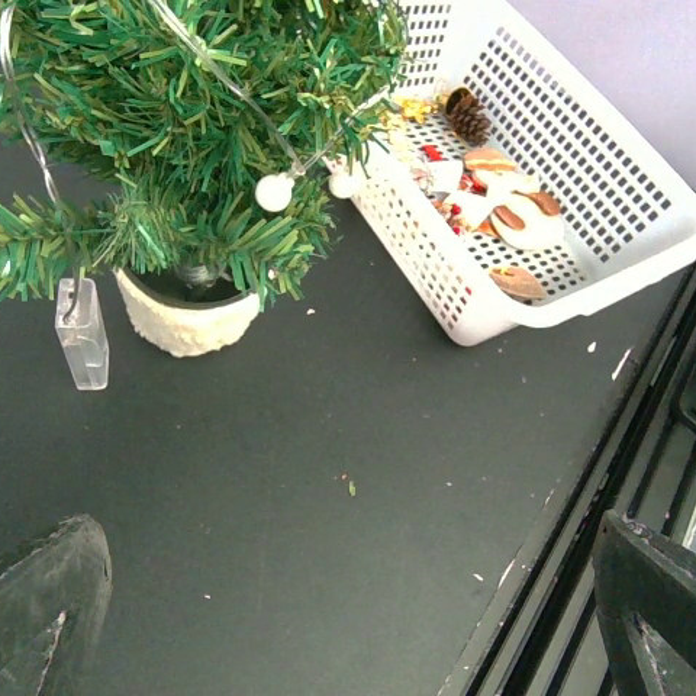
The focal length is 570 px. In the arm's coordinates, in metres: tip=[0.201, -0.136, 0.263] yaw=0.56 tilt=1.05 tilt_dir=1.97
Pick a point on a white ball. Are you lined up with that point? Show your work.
White ball: pixel (273, 189)
Where the gripper would land if lowered straight down: (227, 667)
Gap right in the picture ≈ -0.017 m (as if seen from straight overhead; perspective puts the point's pixel right of the landing spot)
Gap up in the picture ≈ 0.164 m
Picture right, in the arm's axes = (cos(yaw), sin(yaw)) = (cos(0.56), sin(0.56)) = (0.847, 0.531)
Picture up, in the arm's axes = (-sin(yaw), cos(yaw)) = (-0.531, 0.847)
Move = gap right * picture right + gap up * picture up = -0.017 * (0.847, 0.531) + 0.164 * (-0.531, 0.847) = (-0.101, 0.130) m
New position = tip + move = (0.201, -0.136) + (-0.101, 0.130) = (0.100, -0.006) m
Length of the move = sqrt((-0.101)^2 + 0.130^2) = 0.165 m
Lined up (within 0.02 m)? 0.165 >= 0.02, so no
